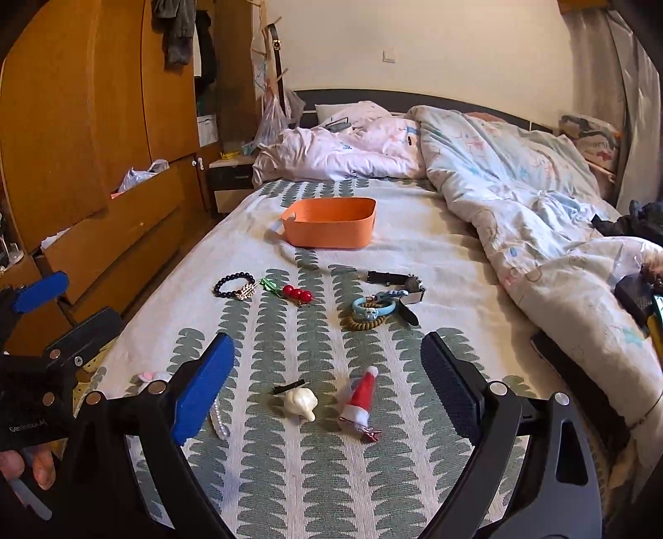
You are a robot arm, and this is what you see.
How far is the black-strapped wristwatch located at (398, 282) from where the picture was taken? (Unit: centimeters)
42.1 centimeters
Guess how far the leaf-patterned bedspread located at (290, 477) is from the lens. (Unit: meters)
0.186 meters
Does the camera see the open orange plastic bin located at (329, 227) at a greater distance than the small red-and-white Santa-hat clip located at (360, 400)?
yes
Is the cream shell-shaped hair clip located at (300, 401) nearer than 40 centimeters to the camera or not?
yes
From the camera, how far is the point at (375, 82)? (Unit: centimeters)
136.7 centimeters
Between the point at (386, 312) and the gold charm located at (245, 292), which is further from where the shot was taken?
the gold charm located at (245, 292)
